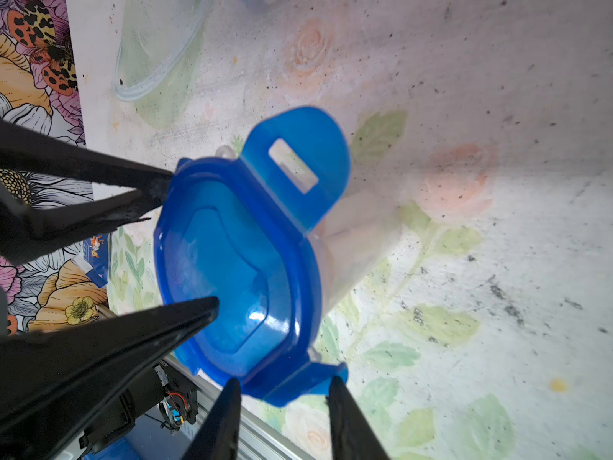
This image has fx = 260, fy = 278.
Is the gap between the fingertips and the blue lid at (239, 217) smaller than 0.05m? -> No
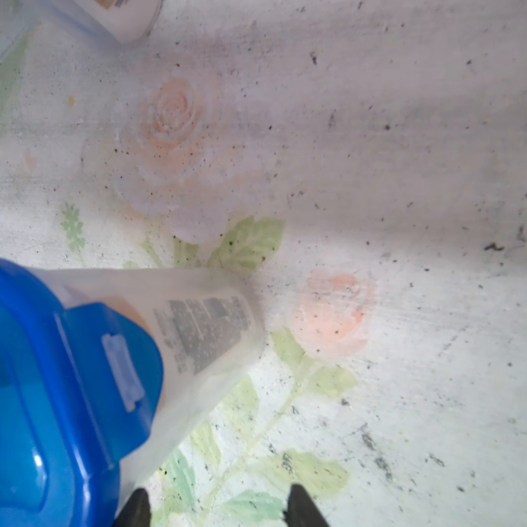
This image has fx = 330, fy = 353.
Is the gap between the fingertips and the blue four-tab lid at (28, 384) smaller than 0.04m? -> No
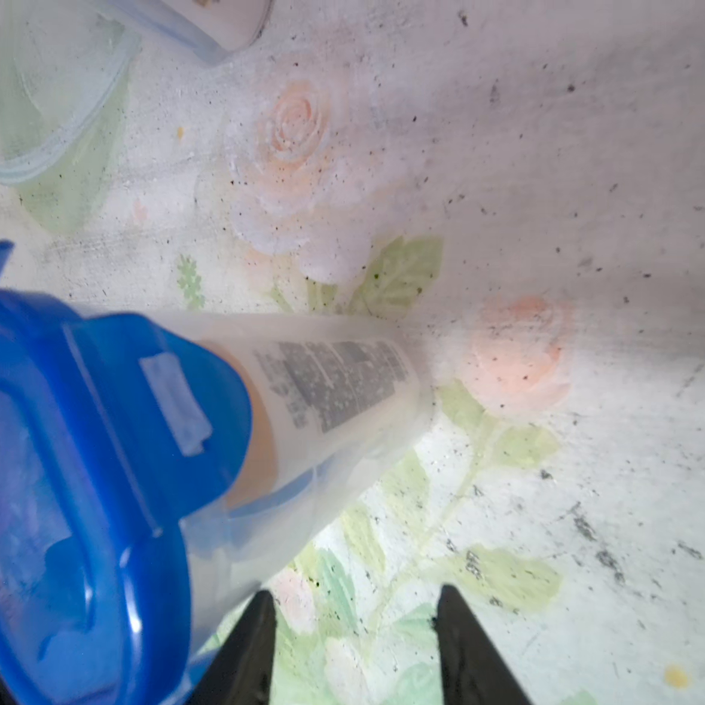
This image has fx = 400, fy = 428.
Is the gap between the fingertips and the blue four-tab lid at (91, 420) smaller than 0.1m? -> Yes
